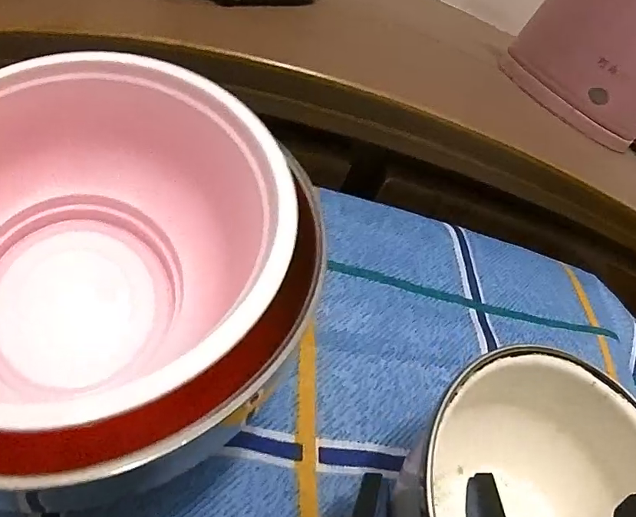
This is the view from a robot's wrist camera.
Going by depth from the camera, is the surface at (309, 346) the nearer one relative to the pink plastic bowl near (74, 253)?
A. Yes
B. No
B.
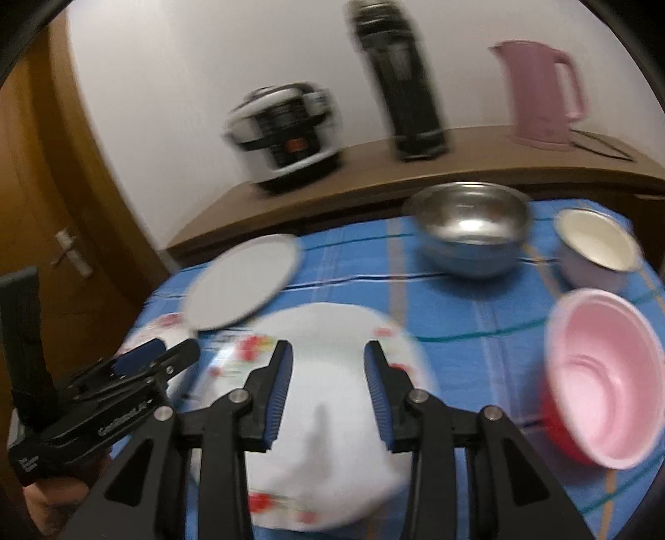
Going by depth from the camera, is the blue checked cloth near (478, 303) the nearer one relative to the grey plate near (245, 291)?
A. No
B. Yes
B.
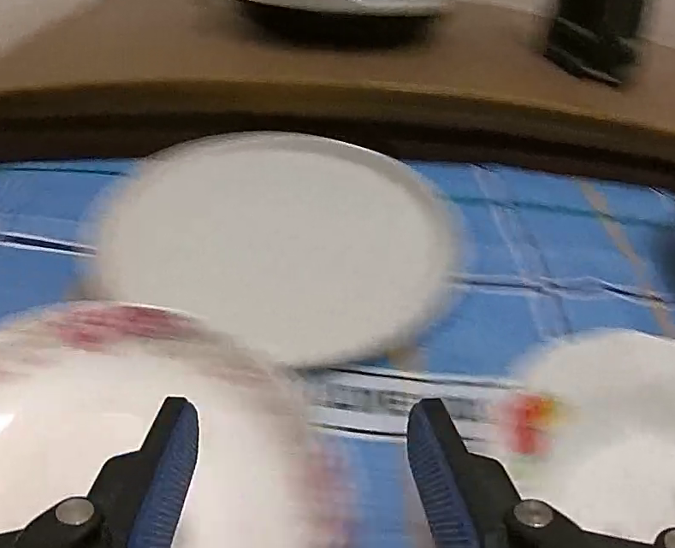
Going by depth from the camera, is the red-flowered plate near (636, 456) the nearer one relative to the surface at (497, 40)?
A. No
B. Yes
B.
